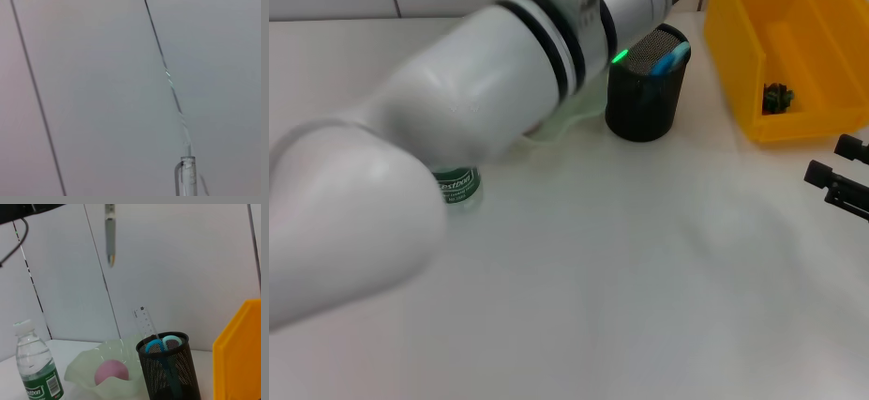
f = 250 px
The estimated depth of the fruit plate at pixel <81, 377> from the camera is 501 mm.
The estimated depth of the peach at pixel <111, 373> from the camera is 461 mm.
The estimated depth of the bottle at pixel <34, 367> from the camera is 424 mm.
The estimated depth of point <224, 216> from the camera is 441 mm.
